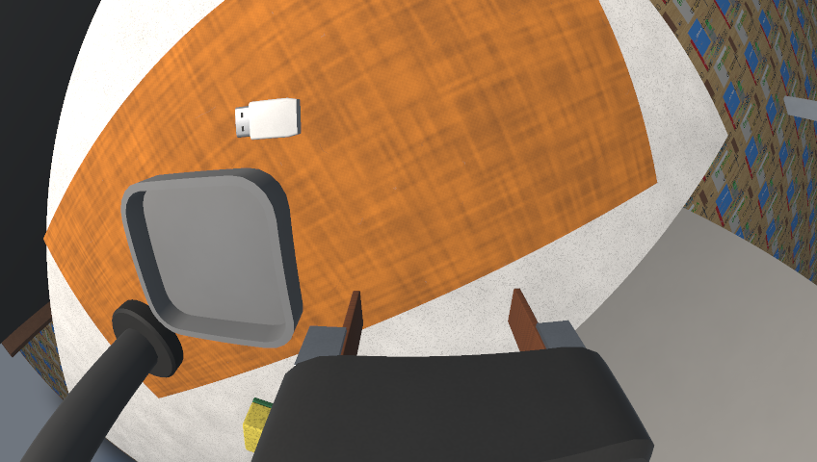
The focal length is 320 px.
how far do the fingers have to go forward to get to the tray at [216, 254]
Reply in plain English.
The gripper's remaining advance to be level with the tray is 75 millimeters.

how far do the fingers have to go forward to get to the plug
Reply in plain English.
The gripper's remaining advance to be level with the plug is 71 millimeters.

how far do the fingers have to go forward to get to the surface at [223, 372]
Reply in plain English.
The gripper's remaining advance to be level with the surface at [223, 372] is 76 millimeters.

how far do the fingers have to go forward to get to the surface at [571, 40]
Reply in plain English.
The gripper's remaining advance to be level with the surface at [571, 40] is 85 millimeters.

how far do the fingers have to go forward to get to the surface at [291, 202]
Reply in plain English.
The gripper's remaining advance to be level with the surface at [291, 202] is 80 millimeters.

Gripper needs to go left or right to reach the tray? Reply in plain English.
To line up with the tray, the gripper must shift left.

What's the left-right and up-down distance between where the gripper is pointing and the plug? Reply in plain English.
Along its own axes, the gripper should go toward the plug by 96 millimeters to the left and 79 millimeters up.

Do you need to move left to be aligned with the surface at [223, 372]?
yes

